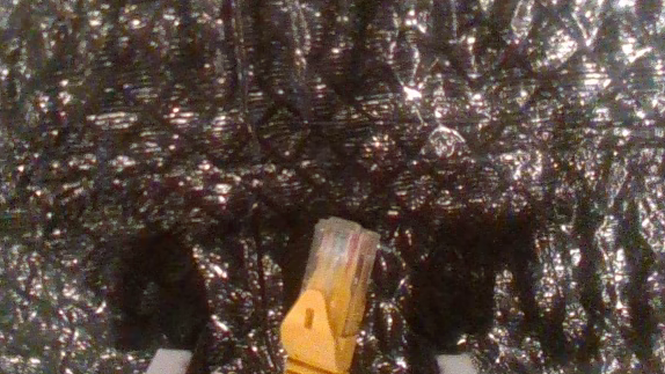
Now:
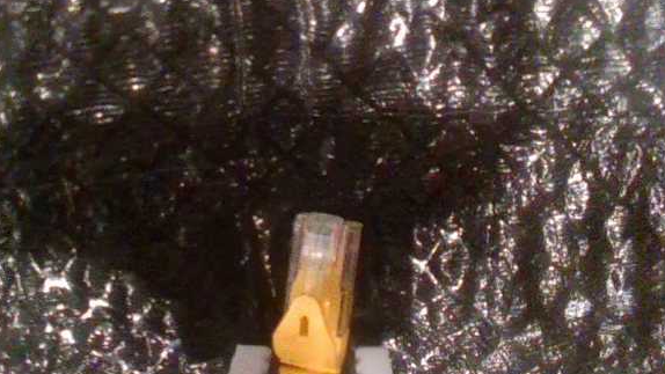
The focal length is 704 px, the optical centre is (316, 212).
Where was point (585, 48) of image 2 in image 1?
[563, 61]
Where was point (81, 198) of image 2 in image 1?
[98, 198]
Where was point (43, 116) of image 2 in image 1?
[67, 120]
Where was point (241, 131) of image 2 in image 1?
[244, 137]
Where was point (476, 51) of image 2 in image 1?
[458, 63]
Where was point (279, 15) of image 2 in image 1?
[276, 30]
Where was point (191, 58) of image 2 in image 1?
[198, 69]
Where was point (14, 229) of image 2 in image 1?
[38, 225]
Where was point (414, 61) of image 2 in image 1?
[401, 73]
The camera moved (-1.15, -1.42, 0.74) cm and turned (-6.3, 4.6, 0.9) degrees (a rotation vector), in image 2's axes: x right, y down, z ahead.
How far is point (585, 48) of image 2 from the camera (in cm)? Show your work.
Match in image 1: (563, 61)
Lens distortion: small
Corrected for the turn = (563, 61) rotated by (6.3, -4.6, -0.9) degrees = (504, -21)
Shift in x = 504 - 585 = -81 px
Pixels from centre = 504 - 316 = 188 px
Depth = (focal length · move right - pixels from centre · move ahead) / shift = (704 · (-1.15) - 188 · 0.74) / (-81) = (-809.6 - 139.12) / (-81) = -948.72 / (-81) = 11.7 cm
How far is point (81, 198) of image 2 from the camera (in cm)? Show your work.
Match in image 1: (98, 198)
Lens distortion: small
Corrected for the turn = (98, 198) rotated by (6.3, -4.6, -0.9) degrees = (31, 123)
Shift in y = 123 - 198 = -75 px
Pixels from centre = 123 - 212 = -89 px
Depth = (focal length · move down - pixels from centre · move ahead) / shift = (704 · (-1.42) - (-89) · 0.74) / (-75) = (-999.68 - (-65.86)) / (-75) = -933.82 / (-75) = 12.5 cm
